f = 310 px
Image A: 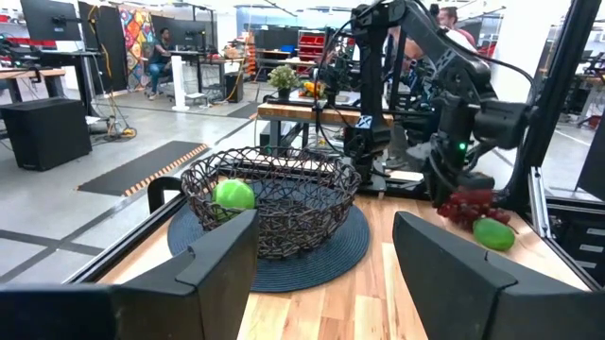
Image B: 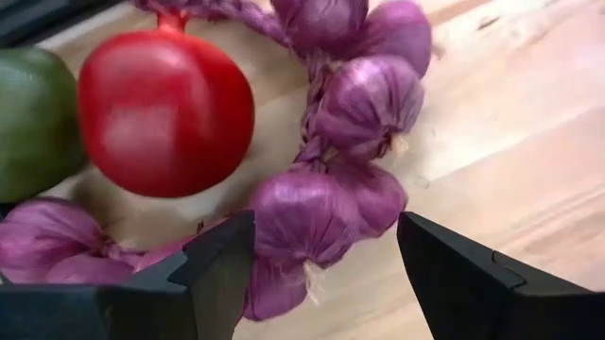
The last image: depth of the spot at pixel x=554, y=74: 0.2 m
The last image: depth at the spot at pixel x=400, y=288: 0.2 m
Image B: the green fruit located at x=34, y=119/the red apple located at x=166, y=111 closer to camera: The red apple
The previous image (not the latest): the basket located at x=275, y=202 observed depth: 0.7 m
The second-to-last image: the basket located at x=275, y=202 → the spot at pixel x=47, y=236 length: 2.0 m
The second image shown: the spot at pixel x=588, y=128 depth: 0.2 m
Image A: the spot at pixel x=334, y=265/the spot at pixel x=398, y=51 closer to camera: The spot at pixel x=334, y=265
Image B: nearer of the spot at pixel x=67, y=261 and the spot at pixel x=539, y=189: The spot at pixel x=67, y=261
